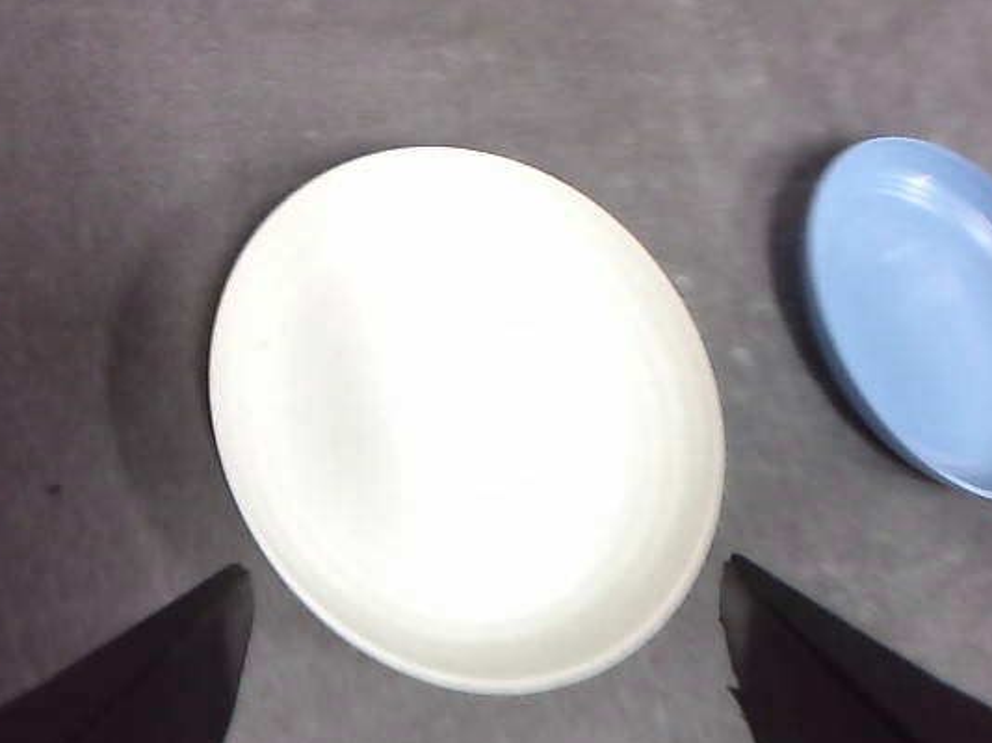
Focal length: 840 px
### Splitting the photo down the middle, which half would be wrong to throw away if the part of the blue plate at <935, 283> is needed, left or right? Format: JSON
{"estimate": "right"}

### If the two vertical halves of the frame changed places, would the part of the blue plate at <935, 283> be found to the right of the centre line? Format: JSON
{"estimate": "no"}

